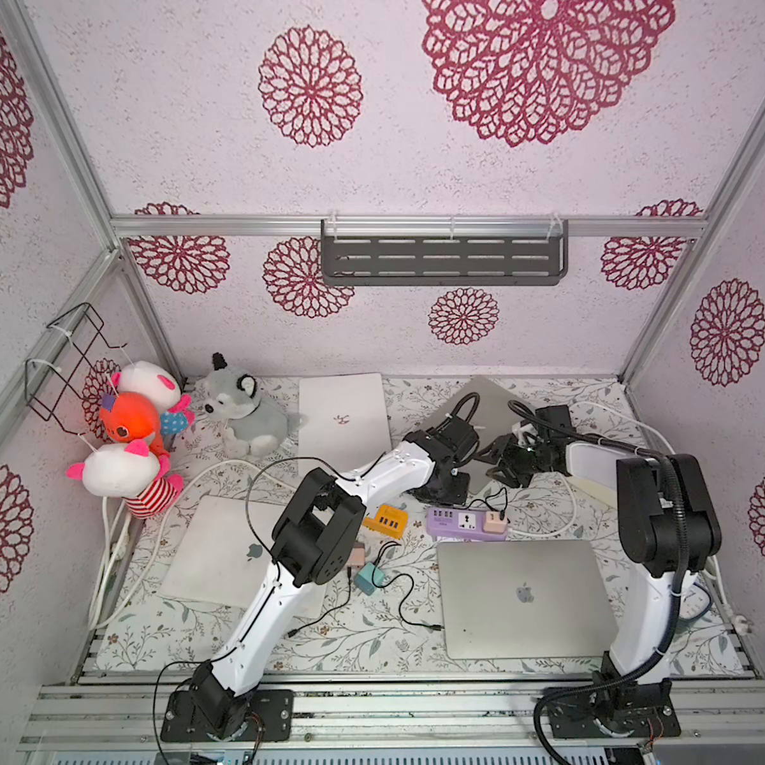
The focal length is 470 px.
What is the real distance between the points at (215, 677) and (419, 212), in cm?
87.7
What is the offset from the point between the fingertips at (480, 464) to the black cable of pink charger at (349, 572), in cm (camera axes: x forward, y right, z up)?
-13.1, -27.6, -19.5
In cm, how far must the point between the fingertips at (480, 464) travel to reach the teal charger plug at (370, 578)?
34.7
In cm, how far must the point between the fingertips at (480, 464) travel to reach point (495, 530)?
16.1
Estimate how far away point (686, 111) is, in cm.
80.9
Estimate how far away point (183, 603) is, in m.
0.87
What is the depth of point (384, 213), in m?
0.94
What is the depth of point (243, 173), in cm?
88.1
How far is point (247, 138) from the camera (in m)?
0.83
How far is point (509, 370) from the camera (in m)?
1.27
